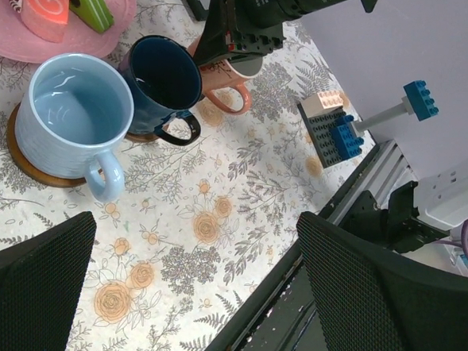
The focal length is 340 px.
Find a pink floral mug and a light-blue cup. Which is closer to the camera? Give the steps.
Pink floral mug: at (222, 74), depth ≈ 41.8 cm
Light-blue cup: at (75, 111), depth ≈ 37.6 cm
Depths: 37.6 < 41.8
Answer: light-blue cup
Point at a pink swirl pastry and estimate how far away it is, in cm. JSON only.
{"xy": [45, 6], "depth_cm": 36.9}
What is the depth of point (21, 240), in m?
0.325
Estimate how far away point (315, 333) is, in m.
0.487
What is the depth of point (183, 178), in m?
0.447
